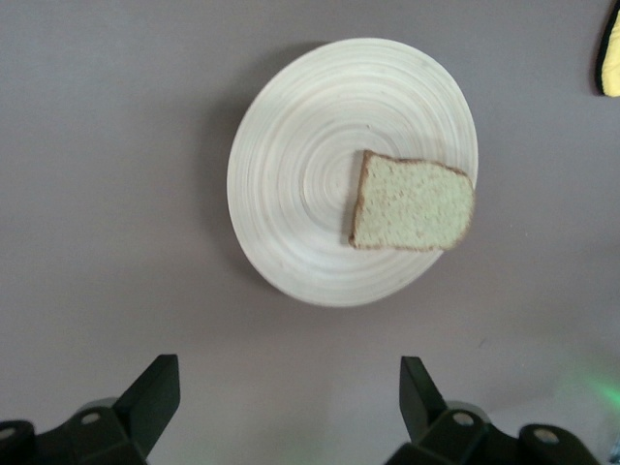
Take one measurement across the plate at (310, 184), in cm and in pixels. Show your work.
Real size ≈ 30.2 cm
Edge pixels: (289, 294), (409, 47)
Size in the image = sqrt((409 - 289)^2 + (294 - 47)^2) = 275 px
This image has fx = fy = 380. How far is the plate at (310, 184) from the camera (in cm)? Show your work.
Depth = focal length * real size / size in the image = 380 * 30.2 / 275 = 41.7 cm
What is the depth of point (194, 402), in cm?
49.9
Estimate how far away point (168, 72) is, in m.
0.358
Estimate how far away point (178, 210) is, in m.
0.408
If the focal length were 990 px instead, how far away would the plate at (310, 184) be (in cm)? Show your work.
Depth = focal length * real size / size in the image = 990 * 30.2 / 275 = 108.7 cm
